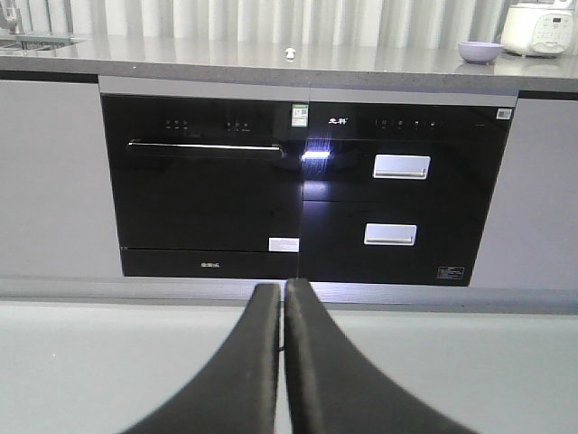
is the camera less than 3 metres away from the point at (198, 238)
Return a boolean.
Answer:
true
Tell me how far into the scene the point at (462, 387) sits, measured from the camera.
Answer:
1.28 metres
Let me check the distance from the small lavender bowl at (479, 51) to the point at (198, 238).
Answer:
1.04 metres
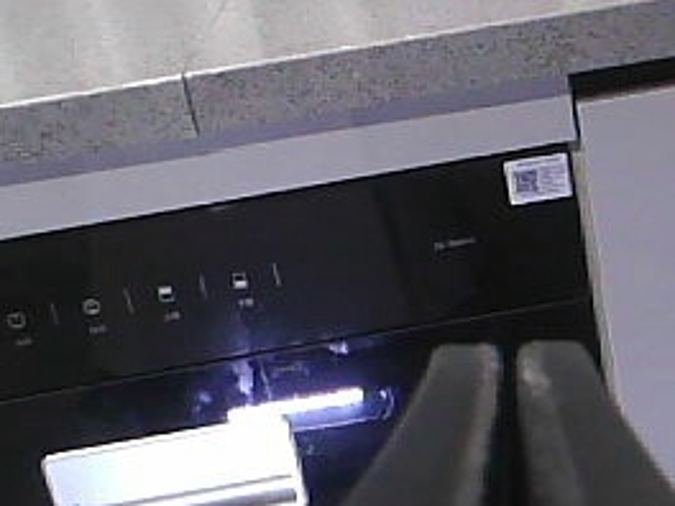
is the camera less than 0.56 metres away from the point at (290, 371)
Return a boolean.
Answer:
false
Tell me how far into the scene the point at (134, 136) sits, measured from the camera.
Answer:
0.79 metres
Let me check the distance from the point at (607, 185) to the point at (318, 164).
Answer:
0.18 metres
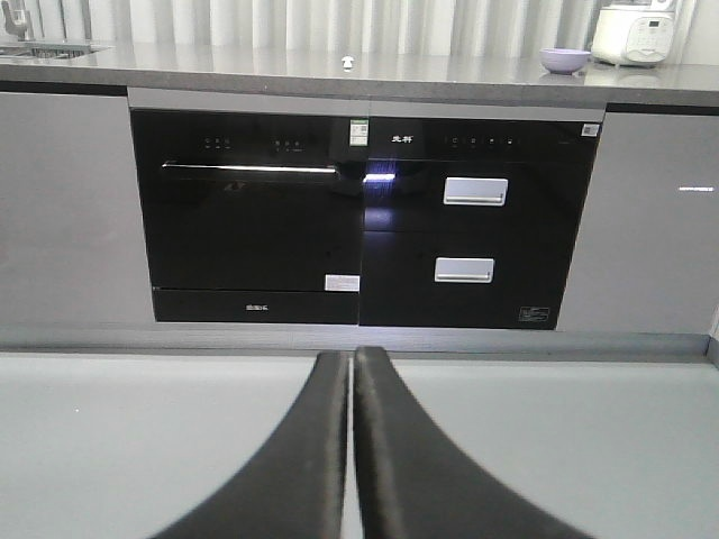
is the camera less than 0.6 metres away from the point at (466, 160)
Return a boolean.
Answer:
false
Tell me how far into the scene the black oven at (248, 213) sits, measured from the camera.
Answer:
1.49 metres
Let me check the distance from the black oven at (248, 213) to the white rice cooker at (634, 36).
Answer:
1.28 metres
